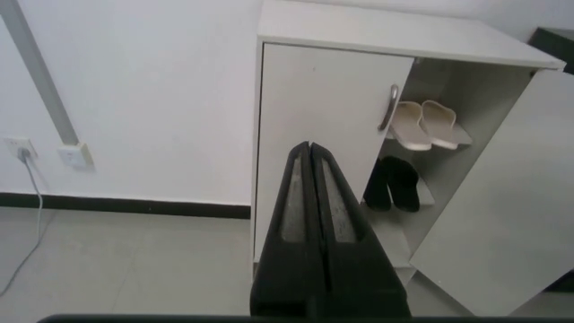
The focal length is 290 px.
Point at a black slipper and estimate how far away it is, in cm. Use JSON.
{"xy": [401, 174], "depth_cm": 76.4}
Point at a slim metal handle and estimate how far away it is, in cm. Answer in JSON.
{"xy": [383, 125], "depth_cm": 49.1}
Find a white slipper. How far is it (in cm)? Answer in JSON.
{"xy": [439, 117], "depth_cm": 62.2}
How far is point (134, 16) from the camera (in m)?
0.618
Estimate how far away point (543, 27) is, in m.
0.648
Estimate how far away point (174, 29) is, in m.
0.634
